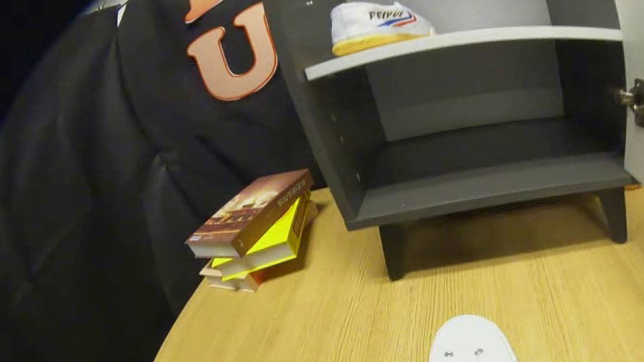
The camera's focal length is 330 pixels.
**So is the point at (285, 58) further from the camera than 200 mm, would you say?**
Yes

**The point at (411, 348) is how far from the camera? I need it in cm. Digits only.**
28.9

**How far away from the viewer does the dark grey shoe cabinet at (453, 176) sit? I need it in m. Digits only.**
0.370

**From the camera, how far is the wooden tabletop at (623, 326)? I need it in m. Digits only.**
0.184

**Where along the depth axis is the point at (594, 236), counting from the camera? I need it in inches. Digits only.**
12.3

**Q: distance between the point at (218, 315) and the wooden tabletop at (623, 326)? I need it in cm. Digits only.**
58.6

